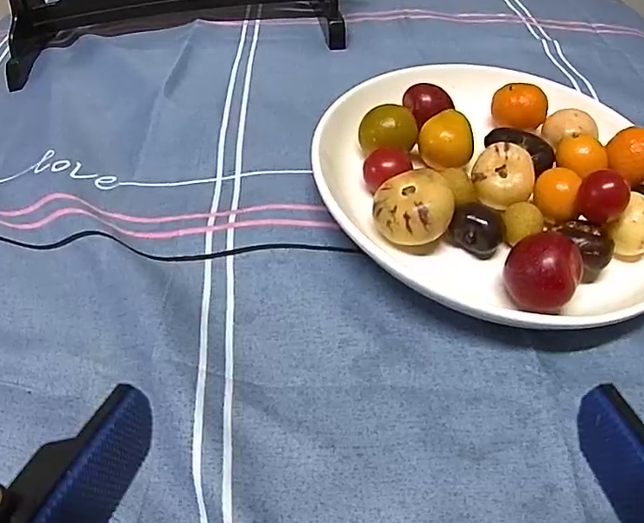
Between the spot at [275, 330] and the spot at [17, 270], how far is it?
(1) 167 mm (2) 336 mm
(1) 167 mm

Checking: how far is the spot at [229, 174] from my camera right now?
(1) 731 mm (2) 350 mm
(2) 350 mm

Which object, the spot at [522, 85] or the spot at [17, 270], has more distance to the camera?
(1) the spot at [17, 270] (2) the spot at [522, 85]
(2) the spot at [522, 85]

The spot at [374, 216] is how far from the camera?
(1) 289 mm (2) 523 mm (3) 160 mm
(1) 289 mm

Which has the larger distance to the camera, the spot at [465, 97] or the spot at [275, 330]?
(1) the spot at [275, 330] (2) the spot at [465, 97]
(2) the spot at [465, 97]

